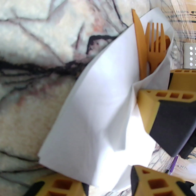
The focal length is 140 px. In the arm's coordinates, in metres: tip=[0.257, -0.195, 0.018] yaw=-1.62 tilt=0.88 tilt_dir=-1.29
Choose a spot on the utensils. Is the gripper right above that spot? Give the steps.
Utensils: at (154, 46)
Spot straight below the gripper: (93, 160)
Offset right in the image: about 0.076 m
Offset up in the image: about 0.093 m
Image right, in the arm's axes = (cos(yaw), sin(yaw)) = (cos(-1.62), sin(-1.62)) = (-0.049, -0.999)
Image up, in the arm's axes = (-sin(yaw), cos(yaw)) = (0.999, -0.049)
Move = offset right * image right + offset up * image up = 0.076 * (-0.049, -0.999) + 0.093 * (0.999, -0.049) = (0.089, -0.080) m
Target = tip + move = (0.257, -0.195) + (0.089, -0.080) = (0.346, -0.275) m
Distance to move = sqrt(0.089^2 + (-0.080)^2) = 0.120 m
Lined up (within 0.02 m)? 0.120 >= 0.02, so no
